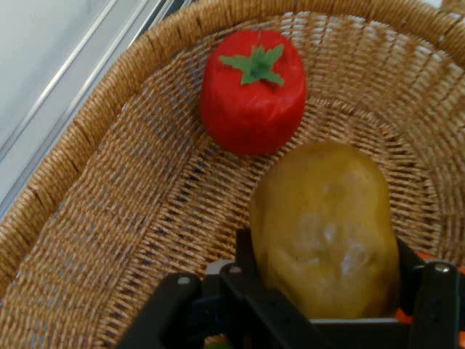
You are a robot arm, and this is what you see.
1. Quick check: width of the red tomato at pixel 251,95 in mm? Tell me briefly.
Looks like 65 mm.
2. Quick check: how far is the yellow-brown potato at pixel 327,226 from the red tomato at pixel 251,95 in mm? Tell me briefly.
Around 133 mm.
3. The yellow-brown potato at pixel 327,226 or the red tomato at pixel 251,95, which one's closer? Answer in a sentence.
It's the yellow-brown potato.
